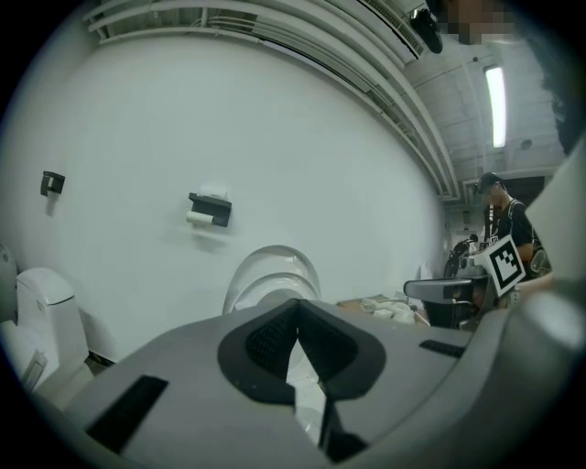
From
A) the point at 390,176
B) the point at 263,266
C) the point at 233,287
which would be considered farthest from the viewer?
the point at 390,176

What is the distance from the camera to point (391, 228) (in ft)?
3.725

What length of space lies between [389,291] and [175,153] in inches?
73.33

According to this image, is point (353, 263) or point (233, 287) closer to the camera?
point (233, 287)

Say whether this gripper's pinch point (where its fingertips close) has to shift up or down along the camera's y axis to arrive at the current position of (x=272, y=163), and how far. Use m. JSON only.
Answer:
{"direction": "up", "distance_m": 0.418}

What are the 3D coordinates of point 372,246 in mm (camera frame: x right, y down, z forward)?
(595, 104, 993)

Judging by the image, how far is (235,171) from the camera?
594 millimetres

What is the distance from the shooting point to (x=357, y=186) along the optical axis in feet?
3.059

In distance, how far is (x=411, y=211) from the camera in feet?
4.549

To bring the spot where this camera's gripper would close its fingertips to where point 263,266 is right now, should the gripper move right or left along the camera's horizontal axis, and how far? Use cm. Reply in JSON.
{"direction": "left", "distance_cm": 11.8}

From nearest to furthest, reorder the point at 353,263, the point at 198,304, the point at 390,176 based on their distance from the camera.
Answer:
1. the point at 198,304
2. the point at 353,263
3. the point at 390,176

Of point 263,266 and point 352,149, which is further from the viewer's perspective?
point 352,149

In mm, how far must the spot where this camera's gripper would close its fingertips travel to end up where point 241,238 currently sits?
561

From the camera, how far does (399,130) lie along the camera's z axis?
1249 millimetres

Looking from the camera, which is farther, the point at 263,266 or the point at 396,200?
the point at 396,200

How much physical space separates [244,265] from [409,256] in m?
1.775

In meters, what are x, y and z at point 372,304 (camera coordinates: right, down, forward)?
(0.499, 0.463, 0.777)

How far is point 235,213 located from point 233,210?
0.019 meters

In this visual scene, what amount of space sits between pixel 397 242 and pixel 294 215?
1.144 m

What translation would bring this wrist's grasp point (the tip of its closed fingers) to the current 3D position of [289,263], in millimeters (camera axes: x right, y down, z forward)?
(-29, 58, 398)

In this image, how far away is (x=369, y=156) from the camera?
102.5 centimetres

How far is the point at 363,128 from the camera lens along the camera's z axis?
103.3cm

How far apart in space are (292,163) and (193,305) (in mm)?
869

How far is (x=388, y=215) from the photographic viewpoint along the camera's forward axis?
3.660ft

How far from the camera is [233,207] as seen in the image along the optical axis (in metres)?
0.593

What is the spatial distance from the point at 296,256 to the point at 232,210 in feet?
1.171

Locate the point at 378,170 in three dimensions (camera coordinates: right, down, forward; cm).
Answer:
(74.7, -56.5, 107.5)
